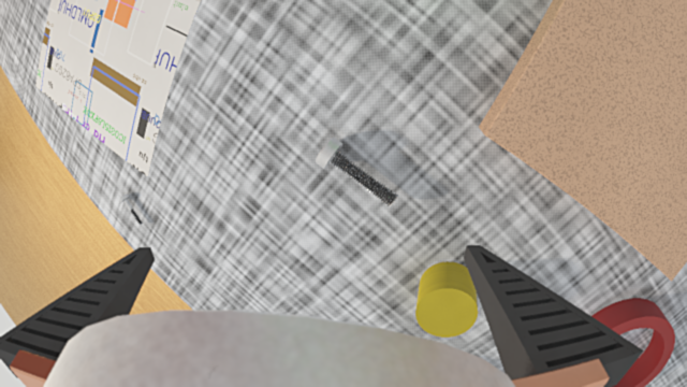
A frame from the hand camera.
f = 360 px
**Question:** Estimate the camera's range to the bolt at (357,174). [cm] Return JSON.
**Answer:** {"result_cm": 21.2}

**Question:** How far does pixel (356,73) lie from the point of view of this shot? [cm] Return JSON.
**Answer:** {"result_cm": 20.4}

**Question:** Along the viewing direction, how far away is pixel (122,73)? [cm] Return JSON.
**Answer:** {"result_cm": 24.7}

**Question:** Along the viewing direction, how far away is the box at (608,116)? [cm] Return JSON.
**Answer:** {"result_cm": 14.7}

